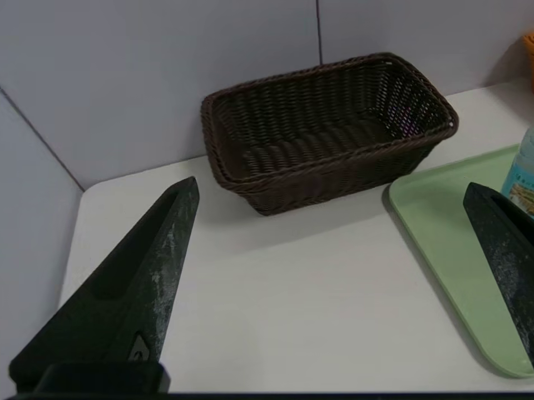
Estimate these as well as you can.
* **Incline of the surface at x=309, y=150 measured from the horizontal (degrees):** 1
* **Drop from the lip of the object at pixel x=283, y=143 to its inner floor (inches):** 4
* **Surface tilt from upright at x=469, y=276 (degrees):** 89
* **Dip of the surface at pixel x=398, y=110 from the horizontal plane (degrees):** 72
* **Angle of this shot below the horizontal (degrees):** 46
